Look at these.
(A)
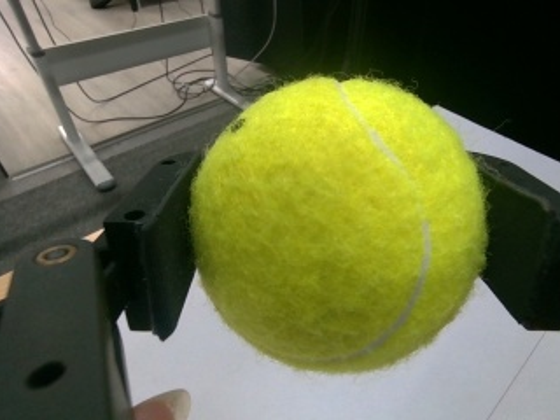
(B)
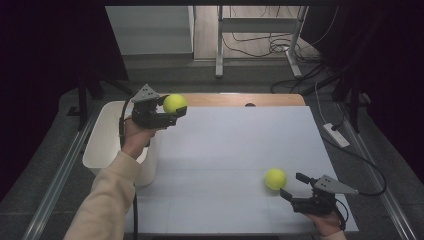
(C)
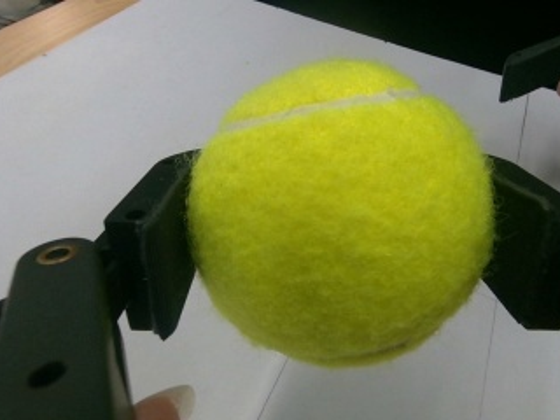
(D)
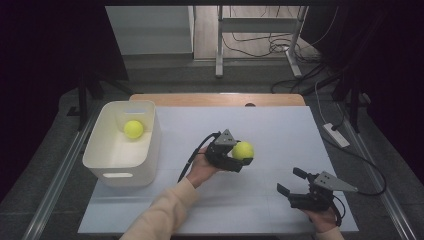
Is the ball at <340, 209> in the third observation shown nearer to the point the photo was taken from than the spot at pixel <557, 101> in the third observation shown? Yep
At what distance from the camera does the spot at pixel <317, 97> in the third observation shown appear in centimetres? Roughly 7 centimetres
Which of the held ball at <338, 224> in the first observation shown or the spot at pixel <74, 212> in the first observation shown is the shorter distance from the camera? The held ball at <338, 224> in the first observation shown
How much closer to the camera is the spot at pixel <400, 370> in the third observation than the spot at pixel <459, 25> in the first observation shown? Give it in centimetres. 102 centimetres
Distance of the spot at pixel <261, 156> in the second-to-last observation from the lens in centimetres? Roughly 7 centimetres
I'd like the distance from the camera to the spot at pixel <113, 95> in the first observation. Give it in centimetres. Roughly 207 centimetres
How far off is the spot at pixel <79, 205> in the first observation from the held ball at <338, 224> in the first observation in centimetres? Roughly 155 centimetres
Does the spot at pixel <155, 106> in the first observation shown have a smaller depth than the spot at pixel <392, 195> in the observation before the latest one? Nope
